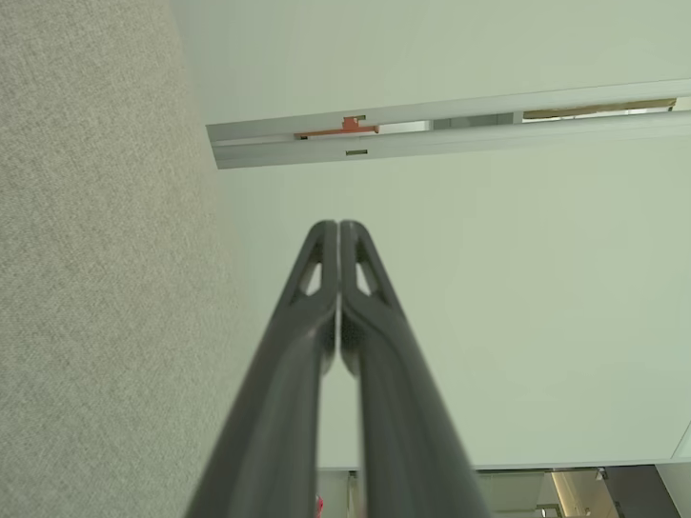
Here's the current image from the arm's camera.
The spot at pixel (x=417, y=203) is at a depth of 81 cm.
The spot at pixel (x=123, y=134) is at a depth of 26 cm.
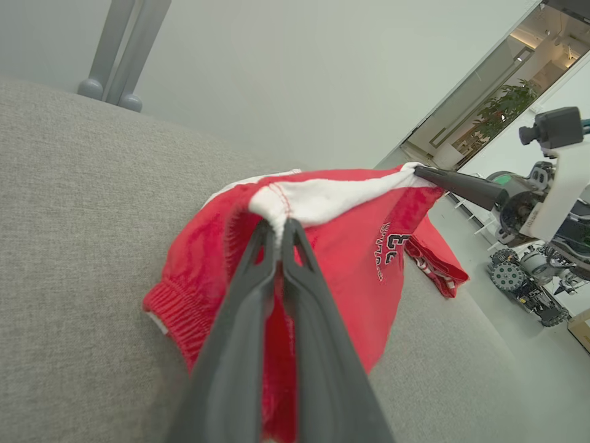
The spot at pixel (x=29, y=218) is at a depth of 15 cm.
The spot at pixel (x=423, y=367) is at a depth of 31 cm.
